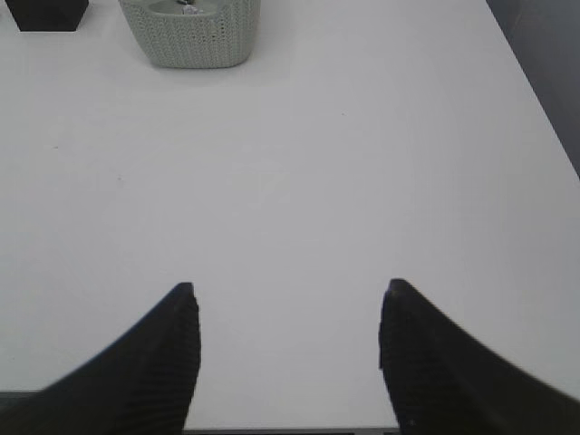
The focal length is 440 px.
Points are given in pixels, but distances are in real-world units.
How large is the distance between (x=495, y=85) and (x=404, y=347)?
48.9 cm

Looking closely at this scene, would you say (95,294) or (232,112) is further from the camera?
(232,112)

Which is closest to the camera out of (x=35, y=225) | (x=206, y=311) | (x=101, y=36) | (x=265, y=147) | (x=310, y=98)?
(x=206, y=311)

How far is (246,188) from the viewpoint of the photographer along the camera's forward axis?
0.418m

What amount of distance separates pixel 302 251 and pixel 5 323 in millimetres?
233

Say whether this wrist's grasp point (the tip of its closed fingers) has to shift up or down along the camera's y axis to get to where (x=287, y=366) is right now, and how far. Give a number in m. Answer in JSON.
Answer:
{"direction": "down", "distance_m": 0.094}

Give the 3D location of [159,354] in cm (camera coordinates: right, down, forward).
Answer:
(-2.6, 3.0, 8.7)

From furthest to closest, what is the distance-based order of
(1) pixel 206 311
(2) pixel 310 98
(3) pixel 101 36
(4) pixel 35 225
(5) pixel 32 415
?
(3) pixel 101 36 > (2) pixel 310 98 > (4) pixel 35 225 > (1) pixel 206 311 > (5) pixel 32 415

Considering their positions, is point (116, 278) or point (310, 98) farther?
point (310, 98)

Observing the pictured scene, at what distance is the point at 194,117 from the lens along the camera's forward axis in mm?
475

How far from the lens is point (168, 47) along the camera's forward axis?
19.49 inches

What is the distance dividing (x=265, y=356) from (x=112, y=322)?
120 millimetres

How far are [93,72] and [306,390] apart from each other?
0.421 m

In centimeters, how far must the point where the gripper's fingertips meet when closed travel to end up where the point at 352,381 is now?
22.4

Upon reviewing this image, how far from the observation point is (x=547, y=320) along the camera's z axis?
0.344m

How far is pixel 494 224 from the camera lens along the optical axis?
0.396 meters

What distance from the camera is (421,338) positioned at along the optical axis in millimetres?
89

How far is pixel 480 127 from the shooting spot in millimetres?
470

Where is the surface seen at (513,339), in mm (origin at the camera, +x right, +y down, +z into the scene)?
(165, 104, 335)

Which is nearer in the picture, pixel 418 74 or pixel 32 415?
pixel 32 415

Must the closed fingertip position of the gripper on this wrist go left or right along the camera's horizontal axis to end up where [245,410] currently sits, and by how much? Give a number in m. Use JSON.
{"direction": "left", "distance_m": 0.031}

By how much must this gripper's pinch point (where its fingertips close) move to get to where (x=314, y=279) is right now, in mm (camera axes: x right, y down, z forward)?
(20, 39, 241)

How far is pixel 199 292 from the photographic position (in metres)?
0.354

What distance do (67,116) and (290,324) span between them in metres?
0.327

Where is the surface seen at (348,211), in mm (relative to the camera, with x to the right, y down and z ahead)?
(51, 10, 402)

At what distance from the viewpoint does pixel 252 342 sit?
0.331 m

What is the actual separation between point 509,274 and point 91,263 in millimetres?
344
